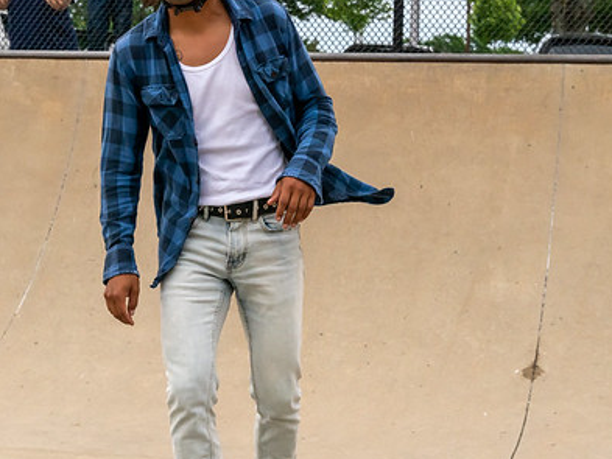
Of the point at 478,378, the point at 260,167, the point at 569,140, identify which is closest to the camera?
the point at 260,167

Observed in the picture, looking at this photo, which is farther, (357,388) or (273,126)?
(357,388)

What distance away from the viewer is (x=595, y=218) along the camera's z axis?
6.77 meters

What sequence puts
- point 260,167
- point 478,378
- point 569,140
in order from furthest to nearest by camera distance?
1. point 569,140
2. point 478,378
3. point 260,167

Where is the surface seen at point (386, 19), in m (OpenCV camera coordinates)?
(0.53, -1.38, 8.42)

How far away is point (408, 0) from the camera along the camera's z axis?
27.8ft

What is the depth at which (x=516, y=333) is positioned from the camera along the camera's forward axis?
6.29 metres

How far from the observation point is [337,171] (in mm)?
3742

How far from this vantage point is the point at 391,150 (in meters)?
7.32

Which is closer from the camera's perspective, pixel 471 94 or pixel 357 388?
pixel 357 388

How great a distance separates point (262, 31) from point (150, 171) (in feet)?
14.1

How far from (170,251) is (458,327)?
3051mm

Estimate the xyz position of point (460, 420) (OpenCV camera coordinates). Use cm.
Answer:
(70, 88, 577)

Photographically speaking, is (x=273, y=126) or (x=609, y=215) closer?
(x=273, y=126)

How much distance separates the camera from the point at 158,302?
22.1ft

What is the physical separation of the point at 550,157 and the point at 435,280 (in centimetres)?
104

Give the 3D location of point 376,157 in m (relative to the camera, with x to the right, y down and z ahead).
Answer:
(0.40, -0.41, 7.32)

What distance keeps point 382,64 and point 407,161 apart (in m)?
0.75

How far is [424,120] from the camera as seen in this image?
24.3 ft

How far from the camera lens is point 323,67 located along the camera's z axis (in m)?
7.78

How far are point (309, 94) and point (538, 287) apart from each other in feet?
9.98

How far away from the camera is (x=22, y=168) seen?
25.1 ft

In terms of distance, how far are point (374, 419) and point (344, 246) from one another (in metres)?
1.34
